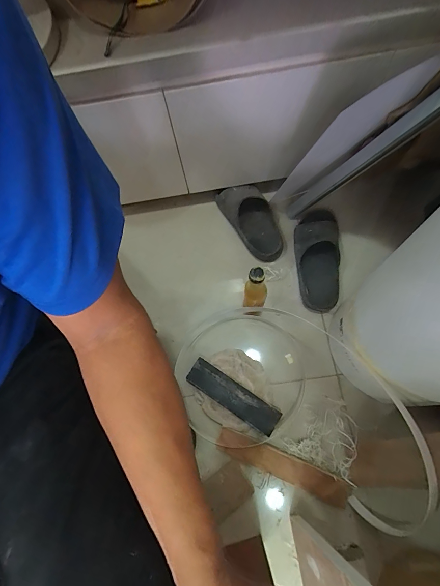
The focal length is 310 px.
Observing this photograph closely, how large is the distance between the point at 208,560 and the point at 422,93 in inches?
25.60

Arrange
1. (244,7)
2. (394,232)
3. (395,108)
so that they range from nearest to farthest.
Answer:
(395,108)
(244,7)
(394,232)

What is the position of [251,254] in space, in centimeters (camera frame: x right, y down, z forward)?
(8.2, -10.0, 80.0)

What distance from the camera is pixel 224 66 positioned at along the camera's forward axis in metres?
0.54

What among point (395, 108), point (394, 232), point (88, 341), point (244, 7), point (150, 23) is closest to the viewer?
point (88, 341)

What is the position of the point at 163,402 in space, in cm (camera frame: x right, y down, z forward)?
(-5.3, 10.3, 28.8)

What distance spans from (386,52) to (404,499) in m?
0.82

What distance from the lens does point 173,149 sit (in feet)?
2.20

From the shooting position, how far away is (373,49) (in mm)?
512

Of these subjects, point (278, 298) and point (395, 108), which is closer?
point (395, 108)

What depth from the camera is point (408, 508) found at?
1.939 feet

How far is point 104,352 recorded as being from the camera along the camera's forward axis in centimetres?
28.8

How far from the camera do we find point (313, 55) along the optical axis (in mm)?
532

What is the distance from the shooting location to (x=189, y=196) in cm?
83.0

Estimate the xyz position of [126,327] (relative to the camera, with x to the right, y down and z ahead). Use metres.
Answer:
(-0.090, 0.033, 0.294)

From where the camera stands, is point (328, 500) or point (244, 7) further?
point (244, 7)

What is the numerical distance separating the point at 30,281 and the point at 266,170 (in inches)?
28.66

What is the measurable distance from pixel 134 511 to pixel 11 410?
0.16 m

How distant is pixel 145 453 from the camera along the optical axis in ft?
0.91

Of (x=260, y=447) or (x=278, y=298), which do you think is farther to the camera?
(x=278, y=298)

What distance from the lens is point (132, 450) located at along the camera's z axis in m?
0.28

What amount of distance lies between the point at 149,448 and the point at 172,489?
0.04m

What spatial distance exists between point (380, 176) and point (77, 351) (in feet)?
2.59
